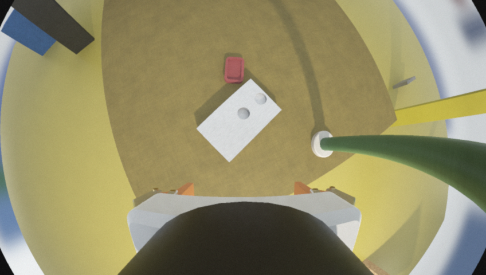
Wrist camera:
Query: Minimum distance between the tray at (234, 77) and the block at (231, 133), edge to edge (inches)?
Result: 0.6
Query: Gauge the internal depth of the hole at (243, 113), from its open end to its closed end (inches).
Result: 1.0
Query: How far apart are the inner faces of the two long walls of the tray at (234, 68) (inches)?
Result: 1.7
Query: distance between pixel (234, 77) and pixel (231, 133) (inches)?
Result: 7.2
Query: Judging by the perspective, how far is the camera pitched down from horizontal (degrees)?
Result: 83
